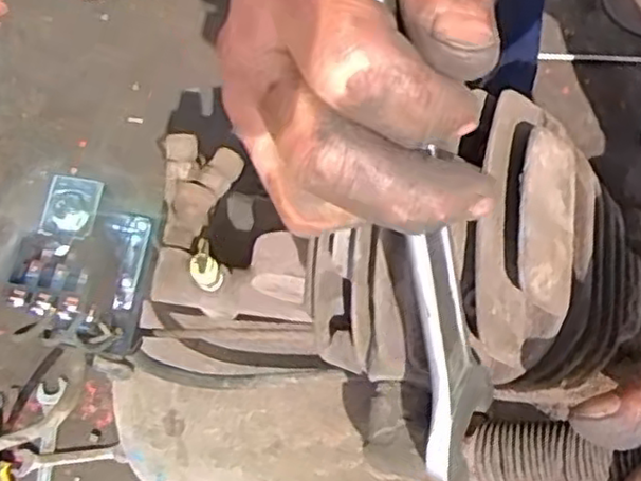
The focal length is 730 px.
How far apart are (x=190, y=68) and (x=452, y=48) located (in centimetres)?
103.0

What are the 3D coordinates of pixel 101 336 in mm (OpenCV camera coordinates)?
(-135, 59, 455)

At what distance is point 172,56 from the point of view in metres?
1.15

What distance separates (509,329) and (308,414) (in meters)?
0.34

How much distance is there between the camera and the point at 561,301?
260mm

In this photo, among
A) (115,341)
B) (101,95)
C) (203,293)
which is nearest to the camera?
(115,341)

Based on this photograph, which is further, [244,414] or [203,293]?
[244,414]

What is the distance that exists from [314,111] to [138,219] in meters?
0.32

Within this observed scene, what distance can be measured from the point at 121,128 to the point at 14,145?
0.16 meters

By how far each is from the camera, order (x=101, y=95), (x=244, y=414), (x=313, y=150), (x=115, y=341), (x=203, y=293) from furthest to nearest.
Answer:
(x=101, y=95), (x=244, y=414), (x=203, y=293), (x=115, y=341), (x=313, y=150)

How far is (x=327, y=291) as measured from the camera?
1.053 feet

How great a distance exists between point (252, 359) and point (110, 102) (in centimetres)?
67.8

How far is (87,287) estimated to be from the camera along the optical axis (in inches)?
15.88

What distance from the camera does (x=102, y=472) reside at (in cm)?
98.5

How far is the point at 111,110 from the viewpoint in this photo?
113.2cm

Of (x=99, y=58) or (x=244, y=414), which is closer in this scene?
(x=244, y=414)

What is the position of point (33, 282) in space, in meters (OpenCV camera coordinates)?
(-0.160, 0.024, 0.415)

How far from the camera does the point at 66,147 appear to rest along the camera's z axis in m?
1.12

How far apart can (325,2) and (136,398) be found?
1.625 ft

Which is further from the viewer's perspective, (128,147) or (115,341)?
(128,147)

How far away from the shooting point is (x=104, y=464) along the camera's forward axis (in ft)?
3.25

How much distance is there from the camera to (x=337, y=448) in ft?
1.93

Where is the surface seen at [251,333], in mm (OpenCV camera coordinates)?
(-53, 71, 561)
